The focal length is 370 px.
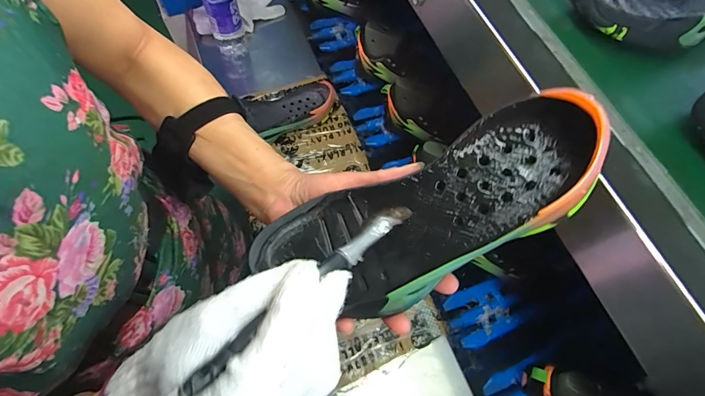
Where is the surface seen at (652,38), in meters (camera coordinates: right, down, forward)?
(0.259, -0.138, 0.315)

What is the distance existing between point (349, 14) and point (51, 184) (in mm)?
804

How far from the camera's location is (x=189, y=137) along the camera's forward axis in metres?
0.338

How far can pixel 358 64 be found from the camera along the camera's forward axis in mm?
836

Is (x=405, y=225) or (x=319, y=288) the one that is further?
(x=405, y=225)

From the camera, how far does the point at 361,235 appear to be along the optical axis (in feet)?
0.796

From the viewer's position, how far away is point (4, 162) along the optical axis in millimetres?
166

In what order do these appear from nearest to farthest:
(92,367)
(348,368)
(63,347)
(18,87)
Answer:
(18,87)
(63,347)
(92,367)
(348,368)

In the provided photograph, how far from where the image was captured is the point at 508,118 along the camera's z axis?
0.239 metres

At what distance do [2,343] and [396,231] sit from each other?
225mm

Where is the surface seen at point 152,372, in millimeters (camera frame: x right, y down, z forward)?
(-114, 100, 209)

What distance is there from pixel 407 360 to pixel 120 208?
1.551 feet

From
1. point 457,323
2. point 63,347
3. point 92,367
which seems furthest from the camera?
point 457,323

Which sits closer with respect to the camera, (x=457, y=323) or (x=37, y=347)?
(x=37, y=347)

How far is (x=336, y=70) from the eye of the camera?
0.835 metres

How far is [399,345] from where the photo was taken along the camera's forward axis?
0.577m

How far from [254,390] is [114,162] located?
172mm

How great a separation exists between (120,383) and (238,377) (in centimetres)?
9.5

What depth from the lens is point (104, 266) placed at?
9.60 inches

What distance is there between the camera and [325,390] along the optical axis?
0.701 ft

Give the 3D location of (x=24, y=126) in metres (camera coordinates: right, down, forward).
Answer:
(-0.157, -0.034, 0.176)

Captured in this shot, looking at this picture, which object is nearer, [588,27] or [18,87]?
[18,87]

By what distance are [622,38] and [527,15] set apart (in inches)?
3.22
